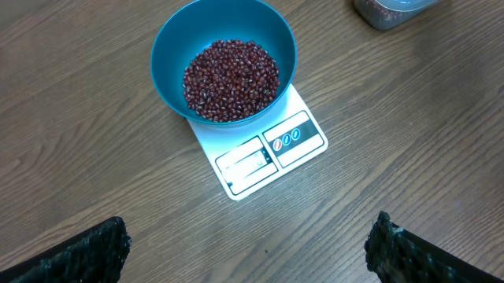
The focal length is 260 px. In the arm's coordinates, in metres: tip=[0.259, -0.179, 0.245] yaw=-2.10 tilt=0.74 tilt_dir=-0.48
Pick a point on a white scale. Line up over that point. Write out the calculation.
White scale: pixel (256, 150)
Spot straight below the gripper: (260, 222)
Error right in the image ~ -0.006 m
Error up in the image ~ 0.093 m
Image right, in the arm's axes = (cos(yaw), sin(yaw)) = (cos(-2.10), sin(-2.10)) = (-0.505, -0.863)
Image up, in the arm's axes = (-sin(yaw), cos(yaw)) = (0.863, -0.505)
Move = error right * image right + error up * image up = -0.006 * (-0.505, -0.863) + 0.093 * (0.863, -0.505) = (0.083, -0.042) m
Goal = tip + move = (0.259, -0.179) + (0.083, -0.042) = (0.342, -0.221) m
Distance to move = sqrt(0.083**2 + (-0.042)**2) = 0.093 m
Lined up already (within 0.02 m)? 0.093 >= 0.02, so no
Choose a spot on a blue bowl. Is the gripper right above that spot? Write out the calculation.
Blue bowl: pixel (210, 20)
Spot straight below the gripper: (260, 222)
Error right in the image ~ -0.065 m
Error up in the image ~ 0.253 m
Image right, in the arm's axes = (cos(yaw), sin(yaw)) = (cos(-2.10), sin(-2.10)) = (-0.505, -0.863)
Image up, in the arm's axes = (-sin(yaw), cos(yaw)) = (0.863, -0.505)
Move = error right * image right + error up * image up = -0.065 * (-0.505, -0.863) + 0.253 * (0.863, -0.505) = (0.251, -0.072) m
Goal = tip + move = (0.259, -0.179) + (0.251, -0.072) = (0.510, -0.251) m
Distance to move = sqrt(0.251**2 + (-0.072)**2) = 0.261 m
Lined up (within 0.02 m)? 0.261 >= 0.02, so no
